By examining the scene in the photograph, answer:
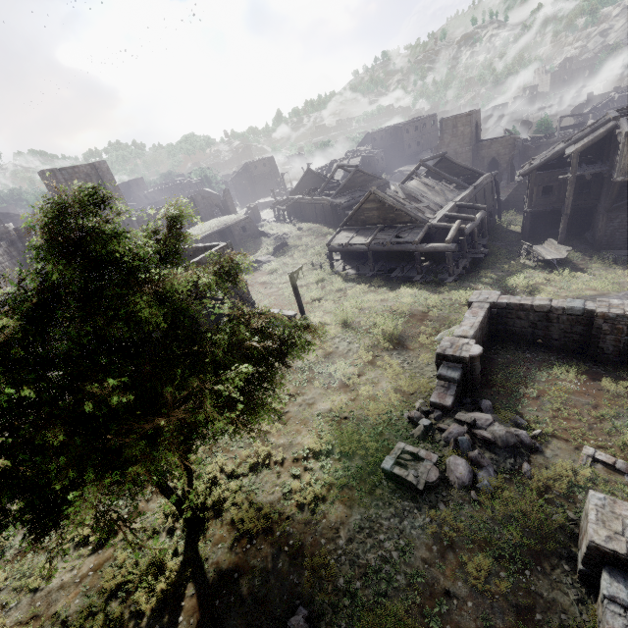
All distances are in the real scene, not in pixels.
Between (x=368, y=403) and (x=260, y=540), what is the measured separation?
258 inches

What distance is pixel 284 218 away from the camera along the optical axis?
4962cm

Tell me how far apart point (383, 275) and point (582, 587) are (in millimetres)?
21739

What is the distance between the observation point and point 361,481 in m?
10.4

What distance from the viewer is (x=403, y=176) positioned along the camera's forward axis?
5647 centimetres

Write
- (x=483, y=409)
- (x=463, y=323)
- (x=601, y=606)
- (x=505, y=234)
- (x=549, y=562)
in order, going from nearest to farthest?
(x=601, y=606) < (x=549, y=562) < (x=483, y=409) < (x=463, y=323) < (x=505, y=234)

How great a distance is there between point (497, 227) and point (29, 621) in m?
41.3

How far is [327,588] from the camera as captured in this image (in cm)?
793

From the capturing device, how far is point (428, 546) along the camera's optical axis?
27.9ft

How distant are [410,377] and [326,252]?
74.1ft

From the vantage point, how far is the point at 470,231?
23.9m

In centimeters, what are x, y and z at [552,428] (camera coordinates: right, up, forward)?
(852, -408, 1120)

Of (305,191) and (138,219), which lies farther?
(305,191)

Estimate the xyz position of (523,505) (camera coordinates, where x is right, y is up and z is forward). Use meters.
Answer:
(5.98, -5.47, 8.96)

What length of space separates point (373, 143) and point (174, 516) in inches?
2821

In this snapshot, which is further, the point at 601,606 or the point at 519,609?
the point at 519,609

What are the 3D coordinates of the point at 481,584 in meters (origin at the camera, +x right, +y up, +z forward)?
(4.06, -6.55, 7.61)

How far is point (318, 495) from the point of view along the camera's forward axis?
10.1m

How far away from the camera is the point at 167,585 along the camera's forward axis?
27.7 feet

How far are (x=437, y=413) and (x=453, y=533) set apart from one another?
14.0ft

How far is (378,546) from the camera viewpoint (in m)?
8.62

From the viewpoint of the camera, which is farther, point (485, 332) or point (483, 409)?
point (485, 332)

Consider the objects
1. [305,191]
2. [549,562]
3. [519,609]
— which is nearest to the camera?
[519,609]
